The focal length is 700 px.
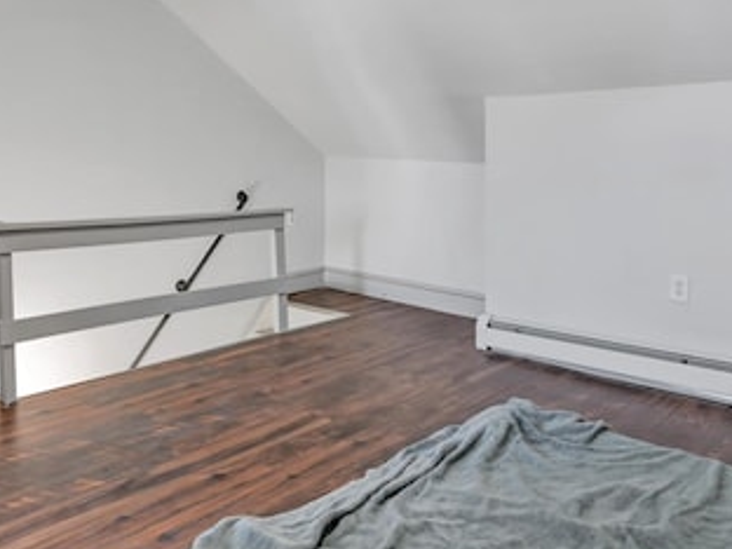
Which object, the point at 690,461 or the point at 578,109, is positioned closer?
the point at 690,461

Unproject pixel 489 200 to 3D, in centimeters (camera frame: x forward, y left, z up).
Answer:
(398, -67, 44)

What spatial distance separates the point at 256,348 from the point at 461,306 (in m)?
1.55

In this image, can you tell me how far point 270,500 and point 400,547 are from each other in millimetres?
481

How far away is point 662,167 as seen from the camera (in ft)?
11.2

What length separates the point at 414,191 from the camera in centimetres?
496

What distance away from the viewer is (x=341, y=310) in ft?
16.0

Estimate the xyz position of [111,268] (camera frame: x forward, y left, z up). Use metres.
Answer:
(4.21, 1.57, 0.05)

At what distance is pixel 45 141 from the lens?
3723 mm

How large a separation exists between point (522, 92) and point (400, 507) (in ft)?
7.90

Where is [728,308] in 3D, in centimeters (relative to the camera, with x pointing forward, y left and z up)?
(333, -157, -12)

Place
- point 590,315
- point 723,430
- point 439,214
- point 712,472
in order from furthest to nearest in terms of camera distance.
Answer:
1. point 439,214
2. point 590,315
3. point 723,430
4. point 712,472

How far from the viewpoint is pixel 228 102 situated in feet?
15.4

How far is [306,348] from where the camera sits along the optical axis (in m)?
3.90

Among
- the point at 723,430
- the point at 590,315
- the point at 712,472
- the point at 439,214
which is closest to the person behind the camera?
the point at 712,472

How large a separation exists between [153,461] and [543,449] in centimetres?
135

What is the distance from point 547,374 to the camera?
3711 millimetres

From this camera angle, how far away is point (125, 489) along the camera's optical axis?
2.31m

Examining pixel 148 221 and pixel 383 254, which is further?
pixel 383 254

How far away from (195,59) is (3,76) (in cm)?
132

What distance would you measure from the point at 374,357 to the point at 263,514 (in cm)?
168

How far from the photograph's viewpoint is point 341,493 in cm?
224

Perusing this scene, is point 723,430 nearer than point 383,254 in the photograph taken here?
Yes
